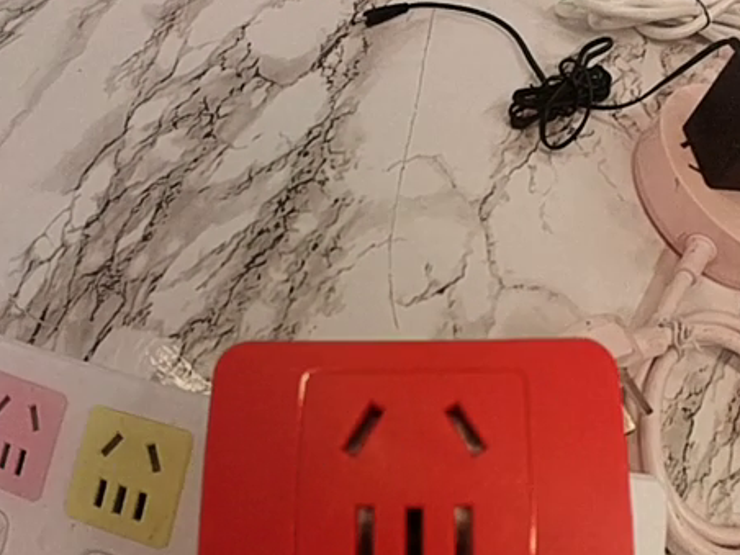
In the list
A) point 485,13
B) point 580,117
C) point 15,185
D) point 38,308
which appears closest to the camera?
point 38,308

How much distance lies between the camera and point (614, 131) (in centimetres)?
24.2

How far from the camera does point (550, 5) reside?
28.8 cm

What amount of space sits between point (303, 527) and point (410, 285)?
14.1 cm

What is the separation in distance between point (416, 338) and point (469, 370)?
12.0 centimetres

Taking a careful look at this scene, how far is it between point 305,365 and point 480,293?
0.14 meters

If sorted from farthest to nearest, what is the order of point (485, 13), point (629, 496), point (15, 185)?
point (485, 13) → point (15, 185) → point (629, 496)

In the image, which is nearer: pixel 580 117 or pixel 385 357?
pixel 385 357

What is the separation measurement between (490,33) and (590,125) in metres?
0.07

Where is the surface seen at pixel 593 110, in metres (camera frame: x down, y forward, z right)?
(-0.083, 0.248, 0.109)

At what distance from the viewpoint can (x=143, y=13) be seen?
26.9 centimetres

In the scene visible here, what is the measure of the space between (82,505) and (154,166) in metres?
0.14

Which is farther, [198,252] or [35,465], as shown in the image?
[198,252]

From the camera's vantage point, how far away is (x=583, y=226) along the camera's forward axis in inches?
8.51

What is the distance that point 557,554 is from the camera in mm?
60

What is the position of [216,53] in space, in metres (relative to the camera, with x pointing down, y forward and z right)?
(-0.111, 0.254, -0.077)

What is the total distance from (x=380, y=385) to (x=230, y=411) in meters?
0.02

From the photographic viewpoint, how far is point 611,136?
0.24 metres

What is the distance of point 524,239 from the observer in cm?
21.2

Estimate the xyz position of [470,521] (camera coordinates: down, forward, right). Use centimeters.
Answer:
(3.0, 6.4, 1.2)

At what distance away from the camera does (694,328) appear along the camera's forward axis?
17.4 centimetres

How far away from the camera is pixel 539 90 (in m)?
0.23

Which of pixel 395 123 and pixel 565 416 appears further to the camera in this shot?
pixel 395 123
